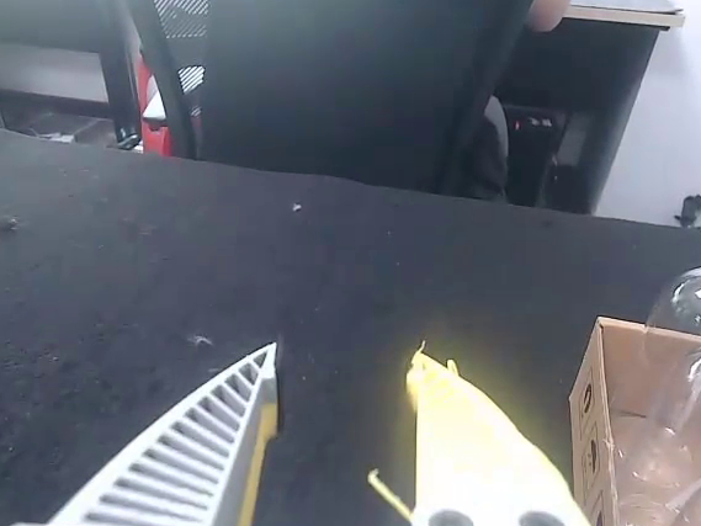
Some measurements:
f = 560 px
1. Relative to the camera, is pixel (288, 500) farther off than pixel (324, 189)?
no
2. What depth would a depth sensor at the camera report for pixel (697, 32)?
roughly 53.7 inches
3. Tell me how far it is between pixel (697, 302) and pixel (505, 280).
roughly 6.4 inches
